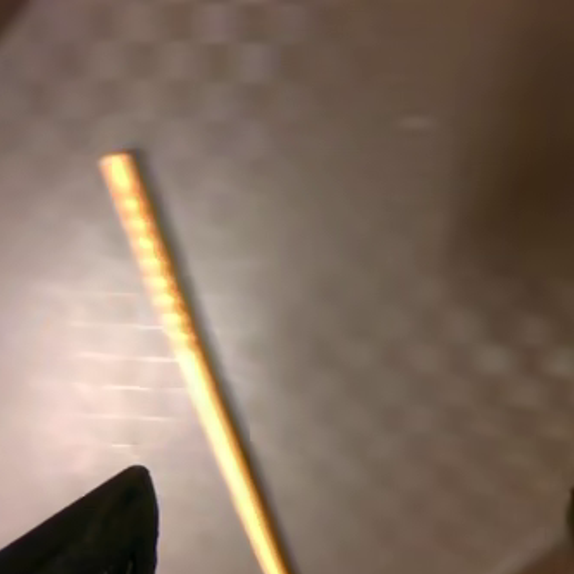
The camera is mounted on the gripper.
Check whether the chopstick seen at x=197, y=373 lies right of the TCP.
[A] No
[B] Yes
[A]
Determine if the end effector, advanced 2 inches along its pointing direction, would still be short of the chopstick seen at x=197, y=373.
[A] Yes
[B] No
[A]
